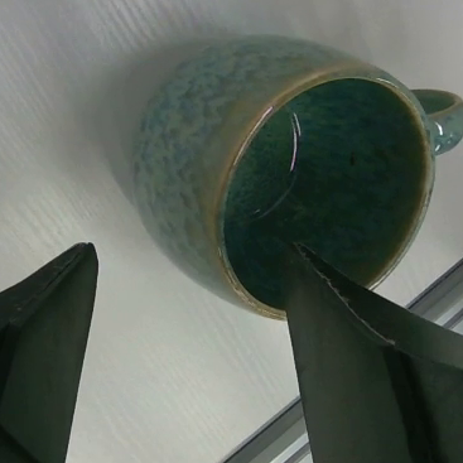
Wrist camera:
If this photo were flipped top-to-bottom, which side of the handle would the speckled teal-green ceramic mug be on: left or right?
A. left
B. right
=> A. left
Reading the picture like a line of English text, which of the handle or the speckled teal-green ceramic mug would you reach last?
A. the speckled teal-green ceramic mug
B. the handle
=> B. the handle
